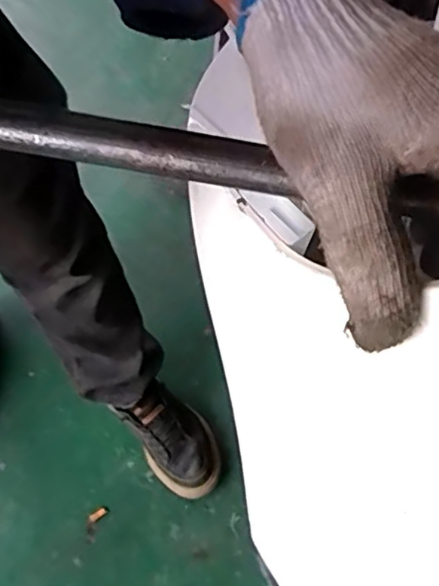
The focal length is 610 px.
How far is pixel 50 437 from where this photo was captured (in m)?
1.064

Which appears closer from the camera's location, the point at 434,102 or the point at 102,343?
the point at 434,102

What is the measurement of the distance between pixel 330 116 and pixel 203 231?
0.179m

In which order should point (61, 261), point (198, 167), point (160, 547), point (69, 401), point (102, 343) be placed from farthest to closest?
point (69, 401) > point (160, 547) > point (102, 343) > point (61, 261) > point (198, 167)

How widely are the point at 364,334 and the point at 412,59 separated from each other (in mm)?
92

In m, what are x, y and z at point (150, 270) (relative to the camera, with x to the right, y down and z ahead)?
(-0.126, -0.044, 1.167)

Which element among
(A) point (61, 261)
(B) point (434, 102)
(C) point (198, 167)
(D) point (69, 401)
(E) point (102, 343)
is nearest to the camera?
(B) point (434, 102)

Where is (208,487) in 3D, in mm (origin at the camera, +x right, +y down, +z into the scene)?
(-13, 302, 959)

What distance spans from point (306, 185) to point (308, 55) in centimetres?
4.4

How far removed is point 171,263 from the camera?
1175mm

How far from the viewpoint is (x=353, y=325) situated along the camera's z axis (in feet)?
0.687

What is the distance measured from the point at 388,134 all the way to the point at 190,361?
93.3 centimetres

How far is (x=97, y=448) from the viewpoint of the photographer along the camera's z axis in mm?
1052

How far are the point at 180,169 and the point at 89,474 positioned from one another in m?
0.891

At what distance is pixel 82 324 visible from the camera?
0.787 m

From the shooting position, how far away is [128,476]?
1.023m

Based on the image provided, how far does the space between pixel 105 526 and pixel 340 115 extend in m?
0.931

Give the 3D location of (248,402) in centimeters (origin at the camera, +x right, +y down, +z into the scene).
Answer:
(1.9, 6.8, 38.0)

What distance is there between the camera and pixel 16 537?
100.3 centimetres

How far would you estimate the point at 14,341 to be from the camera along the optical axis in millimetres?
1130

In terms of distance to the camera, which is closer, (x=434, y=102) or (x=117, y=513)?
(x=434, y=102)

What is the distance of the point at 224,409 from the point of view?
41.80 inches

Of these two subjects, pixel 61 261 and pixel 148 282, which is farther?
pixel 148 282
